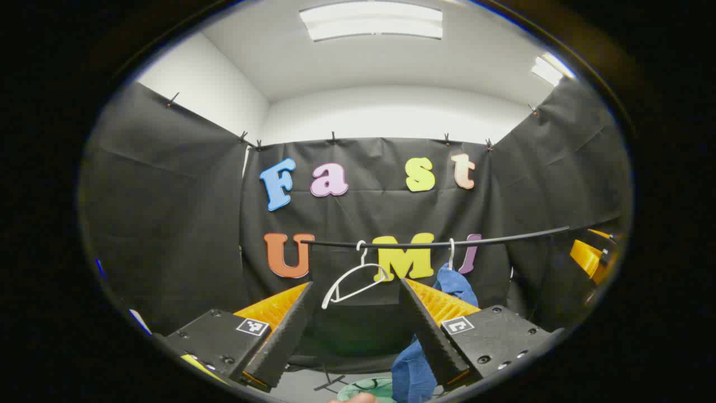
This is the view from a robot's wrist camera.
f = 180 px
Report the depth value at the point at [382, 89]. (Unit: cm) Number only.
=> 165.0
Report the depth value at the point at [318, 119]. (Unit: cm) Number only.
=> 157.6
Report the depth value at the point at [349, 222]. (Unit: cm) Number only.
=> 92.7
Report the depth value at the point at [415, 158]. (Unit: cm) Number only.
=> 99.1
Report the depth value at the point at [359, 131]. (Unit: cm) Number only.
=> 150.3
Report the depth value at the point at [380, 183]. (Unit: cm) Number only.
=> 97.3
